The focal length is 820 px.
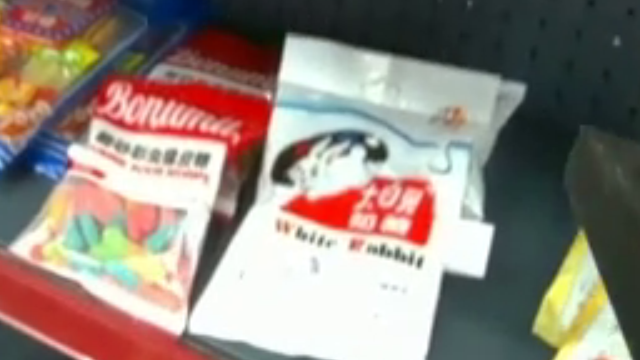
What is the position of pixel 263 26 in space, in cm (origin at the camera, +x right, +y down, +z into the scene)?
(-4.8, -12.8, 69.3)

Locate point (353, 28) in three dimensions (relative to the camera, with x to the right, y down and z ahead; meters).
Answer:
(0.025, -0.118, 0.663)

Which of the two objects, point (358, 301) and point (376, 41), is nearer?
point (358, 301)

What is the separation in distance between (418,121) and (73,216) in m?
0.23

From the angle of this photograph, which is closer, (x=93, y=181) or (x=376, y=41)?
(x=93, y=181)

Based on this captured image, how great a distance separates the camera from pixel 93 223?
0.51 metres

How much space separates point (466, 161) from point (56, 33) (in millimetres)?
325

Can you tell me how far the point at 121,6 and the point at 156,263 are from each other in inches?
10.21

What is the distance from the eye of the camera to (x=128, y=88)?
0.57 metres

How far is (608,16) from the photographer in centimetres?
58.0

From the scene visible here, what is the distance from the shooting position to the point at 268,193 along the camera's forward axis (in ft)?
1.69

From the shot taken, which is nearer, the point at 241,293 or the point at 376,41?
the point at 241,293

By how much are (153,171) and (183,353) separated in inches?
4.73

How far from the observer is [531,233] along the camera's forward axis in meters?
0.56

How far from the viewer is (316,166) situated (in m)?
0.52

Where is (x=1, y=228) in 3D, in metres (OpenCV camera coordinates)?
(-0.211, 0.033, 0.524)

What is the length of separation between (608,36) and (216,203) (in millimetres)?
286

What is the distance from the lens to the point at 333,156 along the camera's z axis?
1.734 feet

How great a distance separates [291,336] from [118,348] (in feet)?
0.35

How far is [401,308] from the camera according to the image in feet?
1.56

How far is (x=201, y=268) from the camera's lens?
0.51 meters
